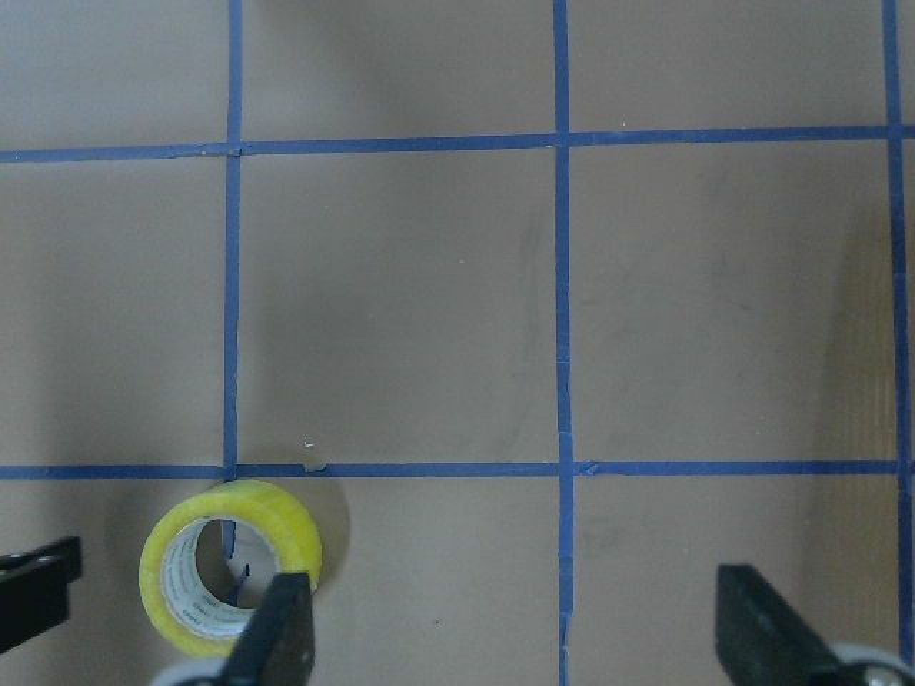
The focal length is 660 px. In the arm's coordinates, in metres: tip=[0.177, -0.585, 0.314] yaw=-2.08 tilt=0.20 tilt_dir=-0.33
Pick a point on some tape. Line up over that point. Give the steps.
Tape: pixel (202, 625)
Going straight down, the gripper lands at: (498, 465)
Offset right in the image ≈ -0.200 m
Offset up in the image ≈ -0.099 m
Image right, in the arm's axes = (cos(yaw), sin(yaw)) = (cos(-2.08), sin(-2.08)) = (-0.487, -0.873)
Image up, in the arm's axes = (-sin(yaw), cos(yaw)) = (0.873, -0.487)
Move = offset right × image right + offset up × image up = -0.200 × (-0.487, -0.873) + (-0.099) × (0.873, -0.487) = (0.011, 0.223) m
Goal = tip + move = (0.177, -0.585) + (0.011, 0.223) = (0.188, -0.362) m
Length of the move = √(0.011² + 0.223²) = 0.223 m
Lined up before the move (within 0.02 m)? 0.223 ≥ 0.02, so no
